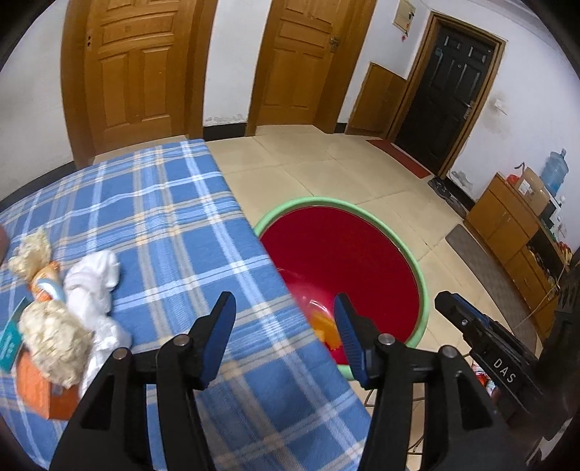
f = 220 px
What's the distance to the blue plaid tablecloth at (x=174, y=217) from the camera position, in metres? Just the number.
0.23
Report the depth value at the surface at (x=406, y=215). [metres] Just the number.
1.37
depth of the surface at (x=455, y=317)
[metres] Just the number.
0.14
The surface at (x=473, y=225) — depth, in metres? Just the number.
1.47
